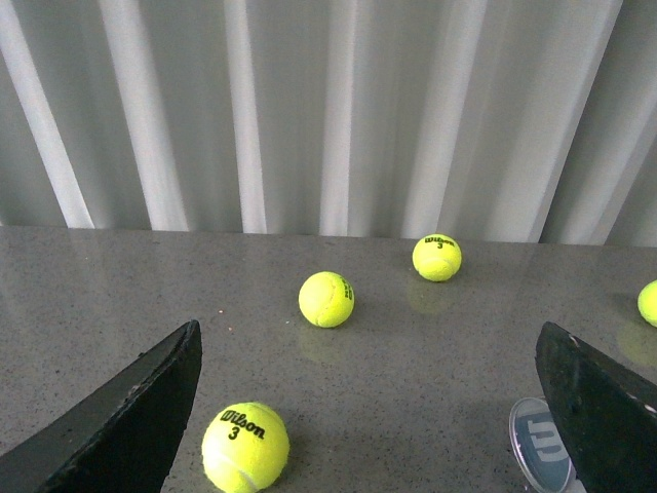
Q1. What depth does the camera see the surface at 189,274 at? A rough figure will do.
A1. 59 cm.

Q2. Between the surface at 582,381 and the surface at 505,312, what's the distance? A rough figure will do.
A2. 51 cm.

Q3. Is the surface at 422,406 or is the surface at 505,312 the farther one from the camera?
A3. The surface at 505,312.

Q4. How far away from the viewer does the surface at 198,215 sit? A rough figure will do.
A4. 70 cm.

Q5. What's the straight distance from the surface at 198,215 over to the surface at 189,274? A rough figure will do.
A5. 15 cm.

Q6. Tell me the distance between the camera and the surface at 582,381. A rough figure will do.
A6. 8 cm.

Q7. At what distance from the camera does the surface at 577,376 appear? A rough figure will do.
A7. 8 cm.

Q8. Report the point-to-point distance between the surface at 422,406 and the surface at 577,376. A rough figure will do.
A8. 35 cm.

